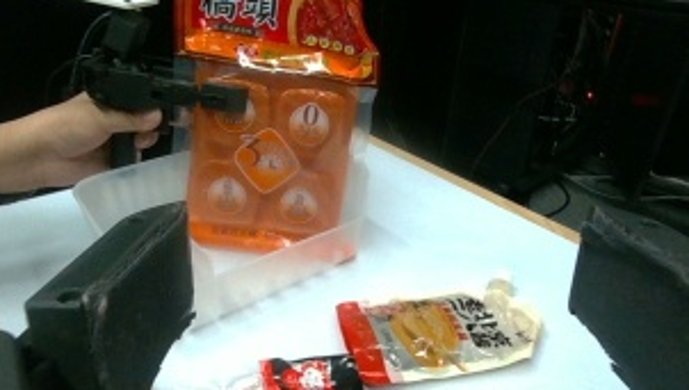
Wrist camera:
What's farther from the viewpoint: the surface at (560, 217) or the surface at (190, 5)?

the surface at (560, 217)

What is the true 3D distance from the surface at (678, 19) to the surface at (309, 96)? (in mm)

893 mm

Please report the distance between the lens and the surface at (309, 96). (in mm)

448 mm

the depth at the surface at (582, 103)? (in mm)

1941 mm

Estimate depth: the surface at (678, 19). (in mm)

975 mm

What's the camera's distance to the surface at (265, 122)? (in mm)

451 mm

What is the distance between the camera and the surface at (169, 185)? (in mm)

473 mm

